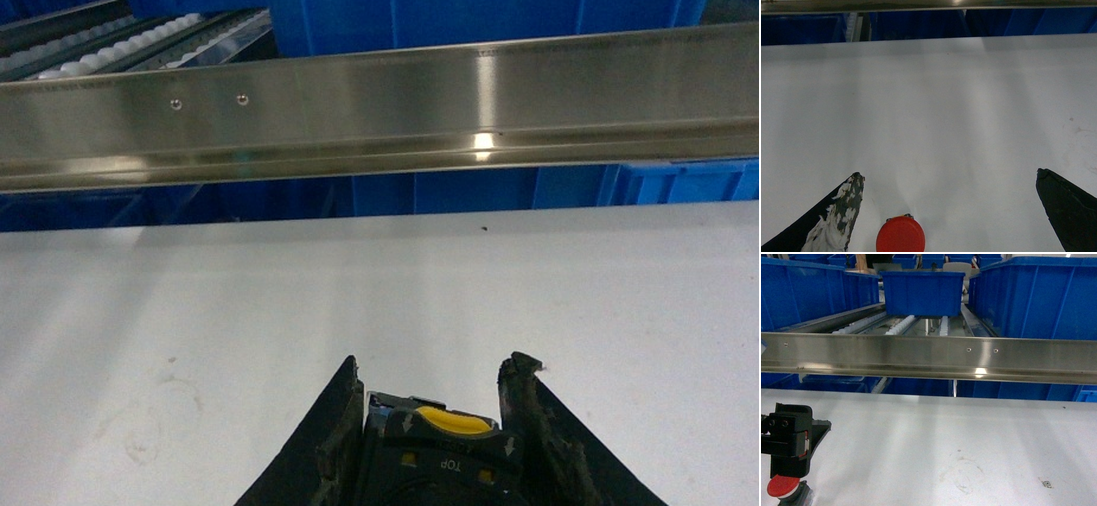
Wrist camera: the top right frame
approach-axis distance from the fingertips to the red button seen at (900, 236) (inches) ... 0.8
Up or down in image to aim the jaws at the red button seen at (900, 236) ... down
hand lateral shift for the red button seen at (900, 236) (inches; use signs: + is right) ... -1.3
